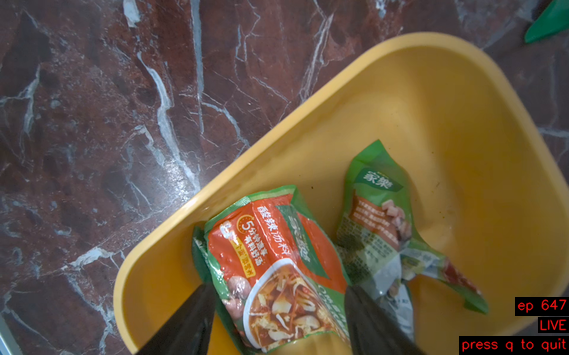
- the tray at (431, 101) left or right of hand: right
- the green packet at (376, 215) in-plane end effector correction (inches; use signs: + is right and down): (+2.4, -0.4)
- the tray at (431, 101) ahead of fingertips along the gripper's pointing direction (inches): 2.6
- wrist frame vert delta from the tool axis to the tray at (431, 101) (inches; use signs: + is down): -2.9
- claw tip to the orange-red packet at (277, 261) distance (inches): 2.5
